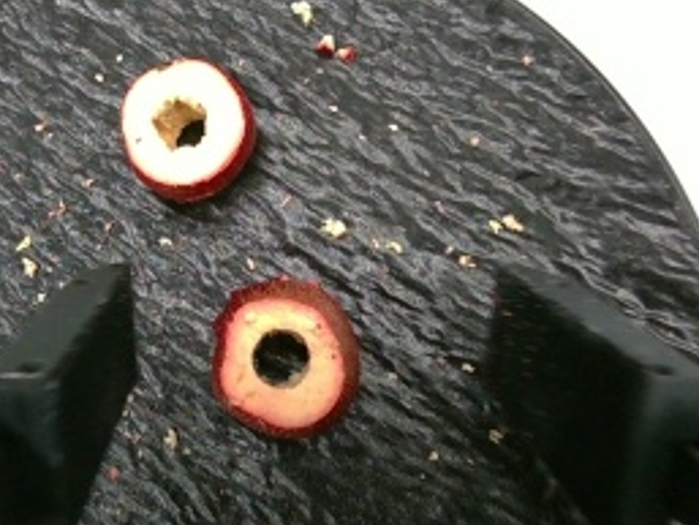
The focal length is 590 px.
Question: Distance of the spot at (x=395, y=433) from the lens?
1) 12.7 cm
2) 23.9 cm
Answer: 1

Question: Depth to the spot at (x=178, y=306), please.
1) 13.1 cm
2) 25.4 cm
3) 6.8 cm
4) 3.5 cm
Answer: 1

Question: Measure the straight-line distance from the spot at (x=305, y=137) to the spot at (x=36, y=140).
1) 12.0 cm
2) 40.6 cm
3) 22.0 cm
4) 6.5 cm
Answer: 4

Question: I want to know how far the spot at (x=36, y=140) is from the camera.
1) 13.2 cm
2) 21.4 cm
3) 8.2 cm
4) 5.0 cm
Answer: 1

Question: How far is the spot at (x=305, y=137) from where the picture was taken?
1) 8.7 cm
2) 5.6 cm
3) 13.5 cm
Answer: 3

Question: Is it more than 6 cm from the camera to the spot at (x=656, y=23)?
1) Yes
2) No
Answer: 1

